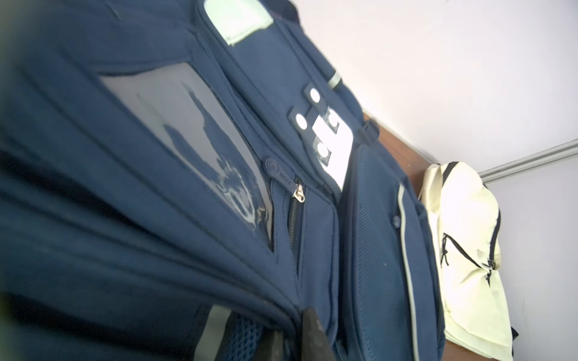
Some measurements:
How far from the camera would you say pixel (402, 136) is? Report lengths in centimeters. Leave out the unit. 56.6
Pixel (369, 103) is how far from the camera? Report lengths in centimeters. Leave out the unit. 49.3
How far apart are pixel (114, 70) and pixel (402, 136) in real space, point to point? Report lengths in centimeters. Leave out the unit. 62.8
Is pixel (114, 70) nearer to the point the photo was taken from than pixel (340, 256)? Yes
